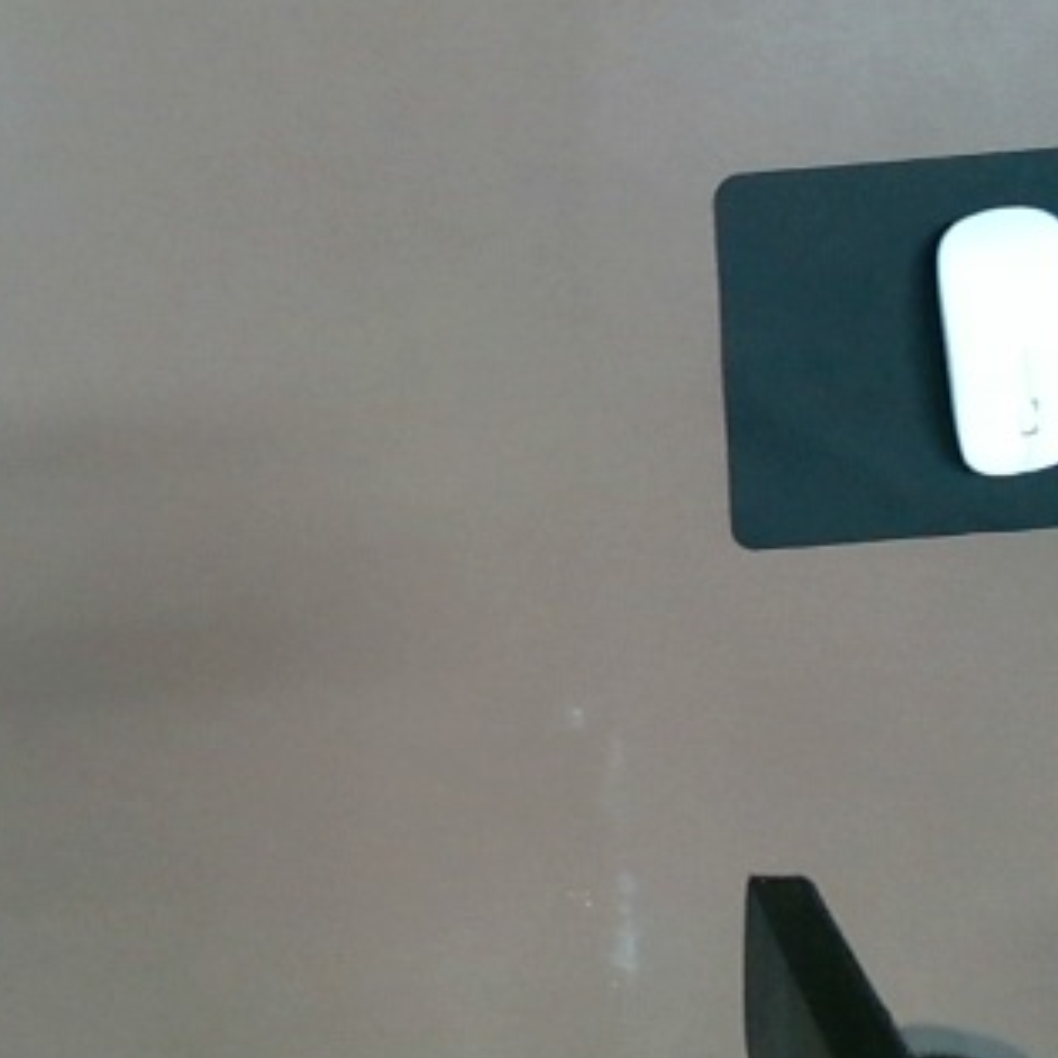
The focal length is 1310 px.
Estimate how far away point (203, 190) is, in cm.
54.5
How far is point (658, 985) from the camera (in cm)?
60.7
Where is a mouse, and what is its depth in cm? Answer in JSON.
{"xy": [1019, 328], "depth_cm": 52.9}
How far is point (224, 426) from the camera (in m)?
0.563
